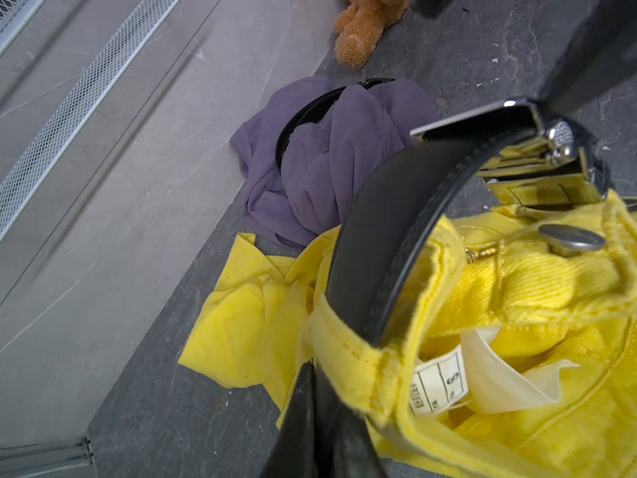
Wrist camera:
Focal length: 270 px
Find the distance between the point at (x=244, y=212) and the camera.
541 millimeters

From this vantage point, how far off is the point at (x=247, y=447)?
386 millimeters

Would the point at (x=221, y=57) be farther from the viewpoint than the point at (x=531, y=76)? Answer yes or no.
Yes

Find which of the point at (x=546, y=298) and the point at (x=147, y=298) lies farther from the camera.
The point at (x=147, y=298)

How far off is the point at (x=68, y=417) from whoever took this picture?
560 millimeters

Give me the direct distance from the point at (x=68, y=417) to the point at (x=531, y=76).
998 millimeters

